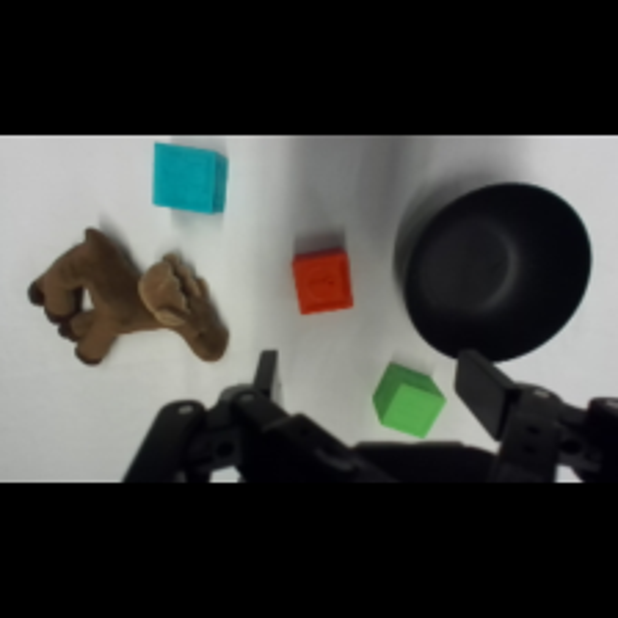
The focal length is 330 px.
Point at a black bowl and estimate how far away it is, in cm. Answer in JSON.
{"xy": [495, 268], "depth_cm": 38.4}
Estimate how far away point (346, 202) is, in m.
0.36
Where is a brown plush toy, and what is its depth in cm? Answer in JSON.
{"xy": [131, 296], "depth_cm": 36.4}
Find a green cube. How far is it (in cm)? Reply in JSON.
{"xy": [409, 401], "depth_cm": 37.7}
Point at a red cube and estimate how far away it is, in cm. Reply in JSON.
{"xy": [321, 282], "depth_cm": 34.1}
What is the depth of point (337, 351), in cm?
42.0
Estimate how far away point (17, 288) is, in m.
0.40
